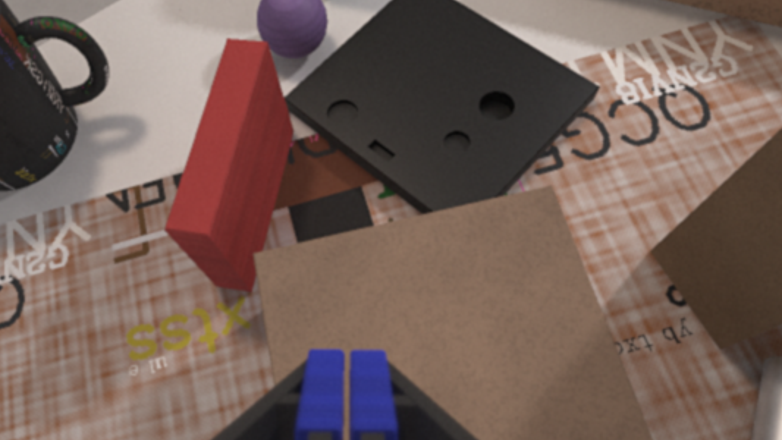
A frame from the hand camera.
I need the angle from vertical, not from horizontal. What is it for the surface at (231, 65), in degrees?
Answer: 90°.
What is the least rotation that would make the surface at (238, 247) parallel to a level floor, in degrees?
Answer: 90°.
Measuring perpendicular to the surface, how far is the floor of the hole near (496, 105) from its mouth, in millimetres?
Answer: 9 mm.
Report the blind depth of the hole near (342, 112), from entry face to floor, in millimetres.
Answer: 3 mm.
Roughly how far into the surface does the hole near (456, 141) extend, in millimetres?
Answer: 4 mm.
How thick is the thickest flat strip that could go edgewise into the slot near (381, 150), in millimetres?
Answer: 6 mm.
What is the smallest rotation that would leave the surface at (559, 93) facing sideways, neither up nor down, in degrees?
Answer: 90°.
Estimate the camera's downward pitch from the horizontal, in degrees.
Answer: 64°.
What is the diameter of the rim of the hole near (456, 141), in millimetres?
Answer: 14 mm.
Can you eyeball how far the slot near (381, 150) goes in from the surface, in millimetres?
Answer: 5 mm.
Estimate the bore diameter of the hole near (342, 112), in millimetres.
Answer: 17 mm.
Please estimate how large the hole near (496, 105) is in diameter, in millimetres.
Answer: 18 mm.
